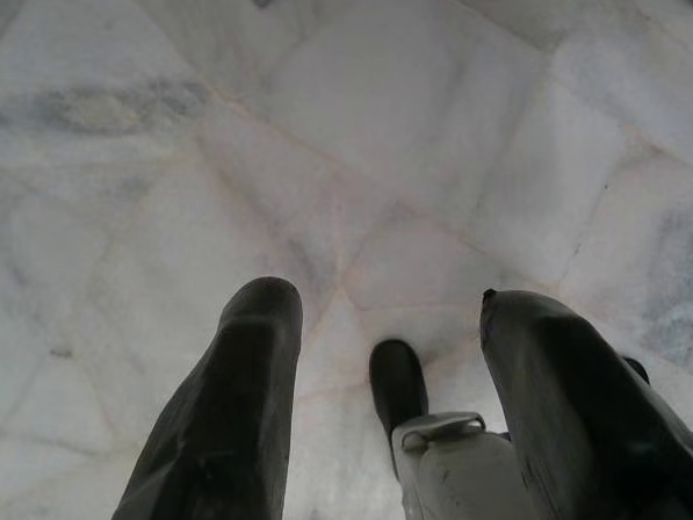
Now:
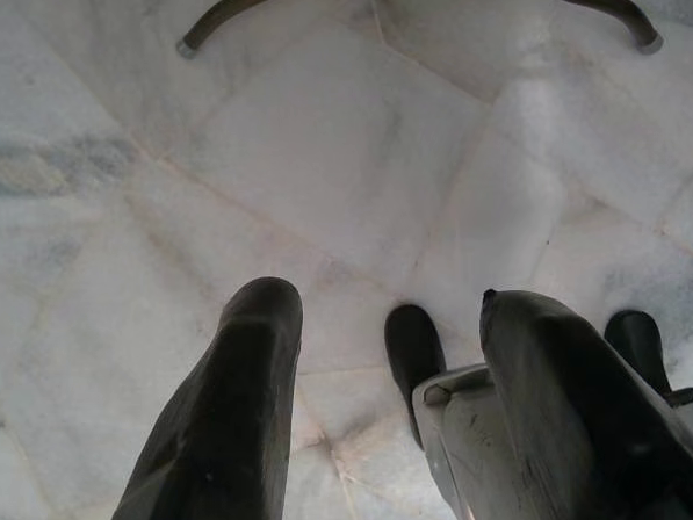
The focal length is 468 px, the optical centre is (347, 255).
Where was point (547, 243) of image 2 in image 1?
[605, 187]
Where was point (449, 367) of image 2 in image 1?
hidden
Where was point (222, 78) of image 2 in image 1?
[293, 26]
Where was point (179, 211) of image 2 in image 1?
[248, 151]
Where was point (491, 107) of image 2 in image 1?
[551, 58]
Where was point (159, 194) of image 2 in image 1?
[230, 134]
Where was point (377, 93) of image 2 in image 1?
[442, 43]
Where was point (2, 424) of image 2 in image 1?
[70, 353]
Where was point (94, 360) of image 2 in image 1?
[161, 293]
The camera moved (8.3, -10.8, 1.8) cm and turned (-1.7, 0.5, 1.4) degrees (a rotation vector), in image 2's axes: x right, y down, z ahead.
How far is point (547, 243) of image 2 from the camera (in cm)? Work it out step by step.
Same point in image 1: (605, 187)
Lens distortion: small
With the camera's turn undone = (605, 187) rotated by (1.7, -0.5, -1.4) degrees = (599, 167)
Parallax in y = 167 - 243 = -76 px
Pixels from centre = 167 - 255 = -88 px
Depth = (focal length * move down - pixels from centre * move ahead) / parallax = (468 * (-10.8) - (-88) * 1.8) / (-76) = (-5054.4 - (-158.4)) / (-76) = -4896 / (-76) = 64.4 cm
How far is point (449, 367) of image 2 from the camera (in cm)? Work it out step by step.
Same point in image 1: hidden, so can't triangulate
Estimated depth ~ 63.8 cm
